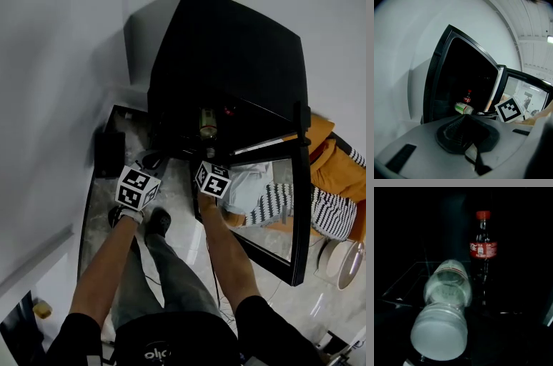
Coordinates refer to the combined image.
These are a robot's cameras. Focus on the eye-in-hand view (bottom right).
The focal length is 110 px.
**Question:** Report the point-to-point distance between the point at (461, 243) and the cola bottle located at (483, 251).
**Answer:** Around 19.7 cm, point to point.

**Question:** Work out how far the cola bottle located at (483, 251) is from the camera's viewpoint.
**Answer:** Around 21.4 cm.

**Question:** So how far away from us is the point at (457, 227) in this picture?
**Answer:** Depth: 36.1 cm.

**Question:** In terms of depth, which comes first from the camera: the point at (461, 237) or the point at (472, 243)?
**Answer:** The point at (472, 243) is in front.

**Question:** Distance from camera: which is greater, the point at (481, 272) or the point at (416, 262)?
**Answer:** The point at (416, 262).

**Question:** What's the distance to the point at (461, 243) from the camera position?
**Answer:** 39.3 cm.

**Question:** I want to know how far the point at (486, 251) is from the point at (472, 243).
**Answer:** Looks like 3.2 cm.

